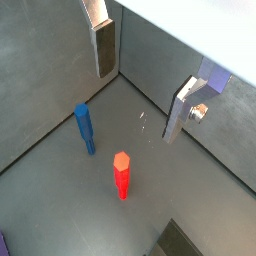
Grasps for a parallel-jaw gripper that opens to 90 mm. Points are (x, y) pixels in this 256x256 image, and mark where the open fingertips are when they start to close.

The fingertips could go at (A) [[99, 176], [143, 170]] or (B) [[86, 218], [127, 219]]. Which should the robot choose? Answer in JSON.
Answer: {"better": "A", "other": "misses"}

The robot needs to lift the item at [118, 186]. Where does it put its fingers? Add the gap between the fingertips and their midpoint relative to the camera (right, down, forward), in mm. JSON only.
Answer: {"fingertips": [[107, 175], [136, 173]], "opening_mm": 44, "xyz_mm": [-5, 50, 234]}

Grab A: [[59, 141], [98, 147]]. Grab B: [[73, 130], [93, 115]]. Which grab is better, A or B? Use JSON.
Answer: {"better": "B", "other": "misses"}

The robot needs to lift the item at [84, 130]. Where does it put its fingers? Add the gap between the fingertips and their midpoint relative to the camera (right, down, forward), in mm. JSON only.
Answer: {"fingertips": [[72, 130], [96, 120]], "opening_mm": 44, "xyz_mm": [-70, -5, 276]}

